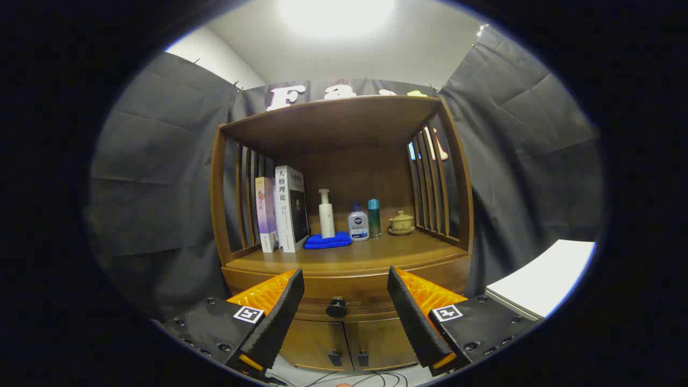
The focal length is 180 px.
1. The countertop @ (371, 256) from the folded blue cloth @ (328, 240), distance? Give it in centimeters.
14.9
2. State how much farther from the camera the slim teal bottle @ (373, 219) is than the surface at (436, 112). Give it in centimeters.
19.2
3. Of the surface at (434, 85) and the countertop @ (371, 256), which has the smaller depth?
countertop @ (371, 256)
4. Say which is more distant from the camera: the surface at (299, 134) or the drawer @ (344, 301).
surface at (299, 134)
